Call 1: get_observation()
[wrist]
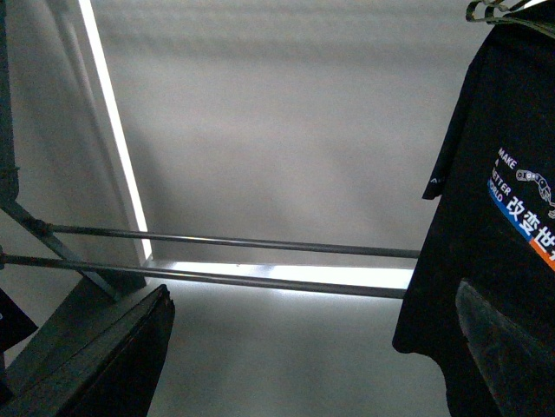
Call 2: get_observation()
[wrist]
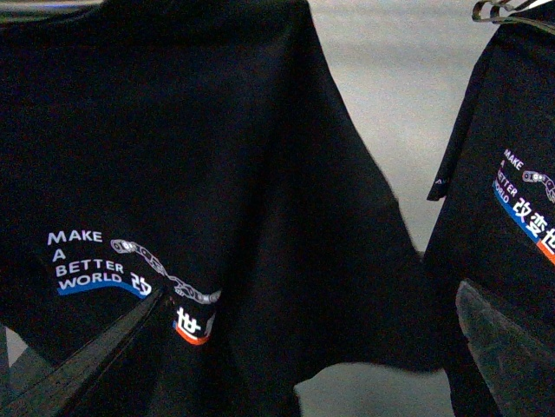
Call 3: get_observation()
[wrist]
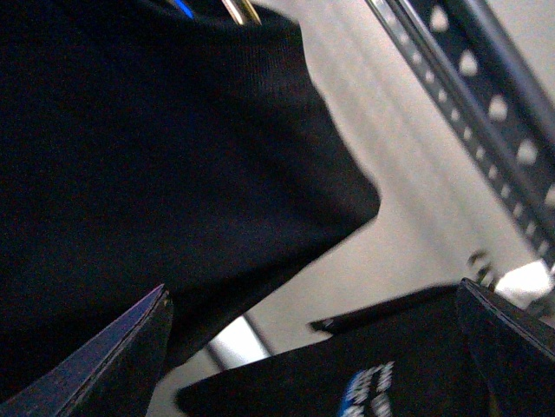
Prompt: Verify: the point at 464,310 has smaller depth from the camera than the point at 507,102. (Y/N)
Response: Y.

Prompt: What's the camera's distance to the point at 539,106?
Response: 0.30m.

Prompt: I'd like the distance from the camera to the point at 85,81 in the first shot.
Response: 1.31m.

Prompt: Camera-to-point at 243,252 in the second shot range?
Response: 0.23m.

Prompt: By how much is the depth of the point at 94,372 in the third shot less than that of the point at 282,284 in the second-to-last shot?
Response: 0.16m.

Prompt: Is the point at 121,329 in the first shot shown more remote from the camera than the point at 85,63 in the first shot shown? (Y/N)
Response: N.

